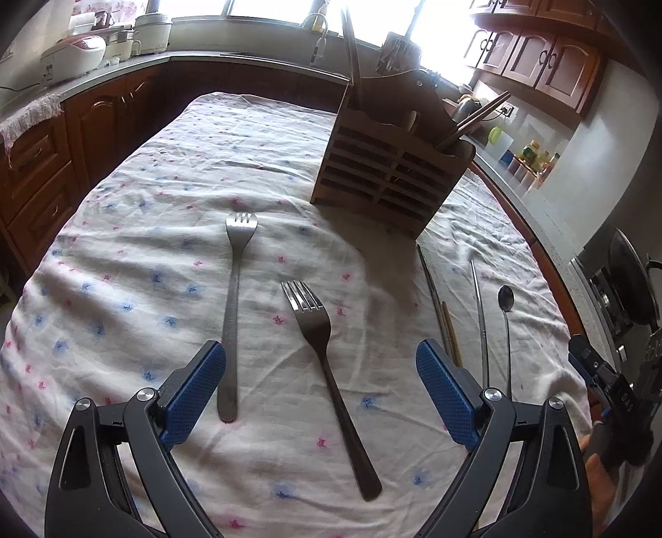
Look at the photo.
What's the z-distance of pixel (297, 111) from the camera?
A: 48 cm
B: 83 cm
A
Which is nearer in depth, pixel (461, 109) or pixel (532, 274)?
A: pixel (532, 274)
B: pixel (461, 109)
A
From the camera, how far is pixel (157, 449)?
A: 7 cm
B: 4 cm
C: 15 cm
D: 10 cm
B
